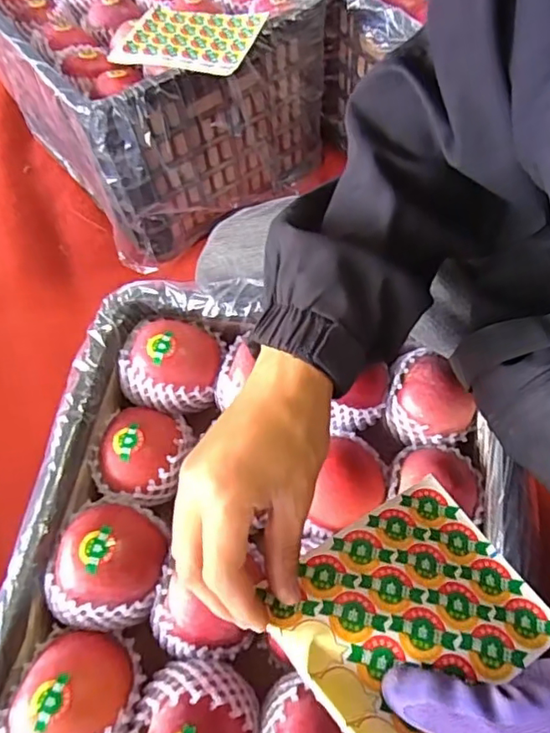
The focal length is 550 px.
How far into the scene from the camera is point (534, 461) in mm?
348

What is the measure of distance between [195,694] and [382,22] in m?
0.785

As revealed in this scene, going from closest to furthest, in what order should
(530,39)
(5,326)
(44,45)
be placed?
1. (530,39)
2. (44,45)
3. (5,326)

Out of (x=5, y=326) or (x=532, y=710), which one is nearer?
(x=532, y=710)

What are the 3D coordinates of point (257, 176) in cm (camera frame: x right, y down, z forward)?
(-2.3, -32.2, 91.2)

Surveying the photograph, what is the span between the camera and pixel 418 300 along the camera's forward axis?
1.133 feet

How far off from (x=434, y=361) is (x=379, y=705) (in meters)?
0.274

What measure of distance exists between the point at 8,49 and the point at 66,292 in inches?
13.36

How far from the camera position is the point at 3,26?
0.744 meters

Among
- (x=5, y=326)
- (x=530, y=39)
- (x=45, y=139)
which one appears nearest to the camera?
(x=530, y=39)

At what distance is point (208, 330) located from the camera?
1.782ft

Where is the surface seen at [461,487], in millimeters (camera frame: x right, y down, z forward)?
(154, 96, 437)

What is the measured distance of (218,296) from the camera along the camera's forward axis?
1.690 feet

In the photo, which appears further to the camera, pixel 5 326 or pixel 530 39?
pixel 5 326

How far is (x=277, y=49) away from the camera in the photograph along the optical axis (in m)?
0.744

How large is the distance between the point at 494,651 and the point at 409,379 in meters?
0.228

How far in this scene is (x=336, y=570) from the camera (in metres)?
0.324

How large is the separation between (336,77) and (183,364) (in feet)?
2.179

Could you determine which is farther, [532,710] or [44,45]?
[44,45]

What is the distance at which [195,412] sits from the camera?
526mm

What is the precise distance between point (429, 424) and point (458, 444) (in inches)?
1.64

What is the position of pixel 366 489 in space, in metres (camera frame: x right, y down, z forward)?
(0.078, 0.099, 0.446)

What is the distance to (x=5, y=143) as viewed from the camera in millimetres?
1041
